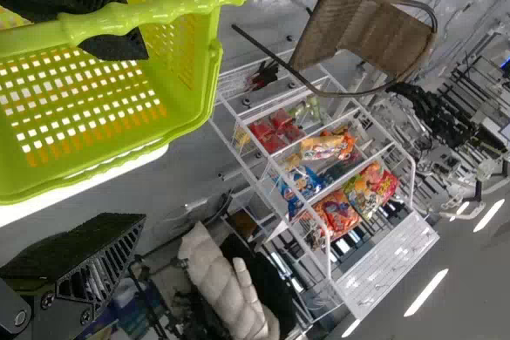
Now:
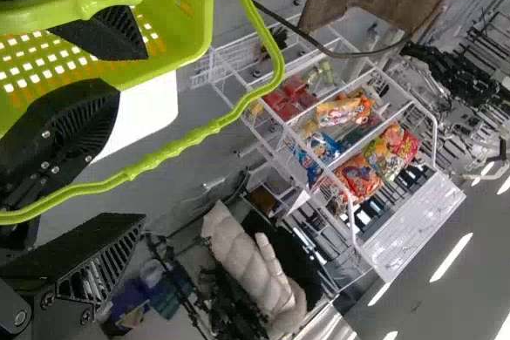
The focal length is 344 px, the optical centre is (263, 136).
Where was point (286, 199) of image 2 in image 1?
[266, 224]
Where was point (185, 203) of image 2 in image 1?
[165, 223]
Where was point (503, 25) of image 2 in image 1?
[485, 69]
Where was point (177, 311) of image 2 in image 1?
[147, 334]
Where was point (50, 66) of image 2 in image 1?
[61, 124]
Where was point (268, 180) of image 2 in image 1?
[250, 204]
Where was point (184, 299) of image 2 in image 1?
[155, 321]
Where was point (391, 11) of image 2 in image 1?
[377, 57]
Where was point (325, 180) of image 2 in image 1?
[305, 213]
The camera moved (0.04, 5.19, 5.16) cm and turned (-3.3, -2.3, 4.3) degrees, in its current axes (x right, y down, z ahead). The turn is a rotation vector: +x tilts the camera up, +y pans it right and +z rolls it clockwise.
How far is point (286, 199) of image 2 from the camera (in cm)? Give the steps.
In image 1: (266, 224)
Lens distortion: small
Without the rotation = (266, 224) rotated by (3.3, 2.3, -4.3) degrees = (285, 202)
Disparity in y = 202 − 199 = 3 px, too small to triangulate
Depth by eye ≈ 373.9 cm
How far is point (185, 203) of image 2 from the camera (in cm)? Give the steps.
In image 1: (165, 223)
Lens distortion: small
Without the rotation = (165, 223) rotated by (3.3, 2.3, -4.3) degrees = (187, 208)
Disparity in y = 208 − 203 = 5 px, too small to triangulate
Depth by eye ≈ 323.6 cm
